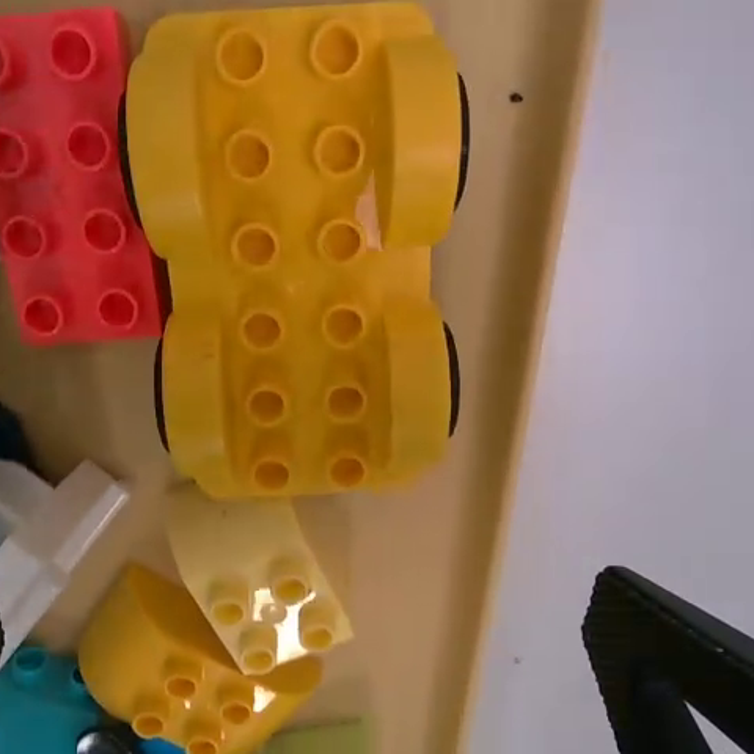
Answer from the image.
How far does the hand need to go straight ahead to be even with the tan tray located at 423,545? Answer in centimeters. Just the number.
6.1
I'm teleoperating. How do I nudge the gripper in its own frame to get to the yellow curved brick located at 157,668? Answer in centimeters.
left by 3.5, then down by 6.2, then forward by 3.9
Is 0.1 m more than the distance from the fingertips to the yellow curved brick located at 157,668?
Yes.
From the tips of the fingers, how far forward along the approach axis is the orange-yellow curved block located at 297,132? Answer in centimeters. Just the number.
4.8
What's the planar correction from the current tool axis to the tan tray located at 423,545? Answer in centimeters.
right by 3.6, then down by 4.1
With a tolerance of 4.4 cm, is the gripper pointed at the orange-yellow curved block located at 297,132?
No.
